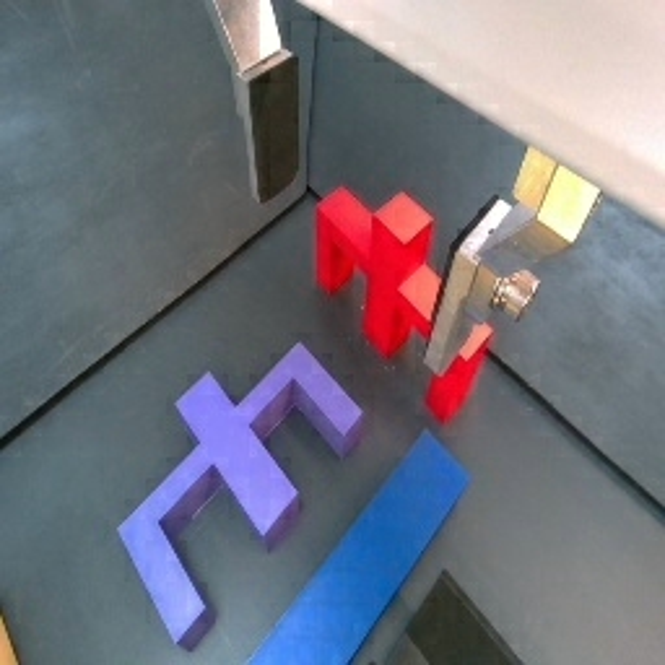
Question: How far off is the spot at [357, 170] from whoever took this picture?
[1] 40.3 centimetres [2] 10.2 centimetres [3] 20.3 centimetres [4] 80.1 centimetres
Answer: [1] 40.3 centimetres

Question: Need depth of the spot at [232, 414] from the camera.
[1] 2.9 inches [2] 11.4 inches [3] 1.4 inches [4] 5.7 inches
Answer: [2] 11.4 inches

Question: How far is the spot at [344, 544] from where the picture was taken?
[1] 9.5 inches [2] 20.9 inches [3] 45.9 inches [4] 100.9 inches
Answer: [1] 9.5 inches

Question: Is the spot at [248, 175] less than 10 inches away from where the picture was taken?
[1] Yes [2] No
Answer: [2] No

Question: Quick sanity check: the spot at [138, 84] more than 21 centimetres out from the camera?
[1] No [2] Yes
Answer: [2] Yes

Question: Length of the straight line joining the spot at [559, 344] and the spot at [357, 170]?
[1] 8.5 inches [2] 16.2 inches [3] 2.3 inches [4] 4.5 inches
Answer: [1] 8.5 inches

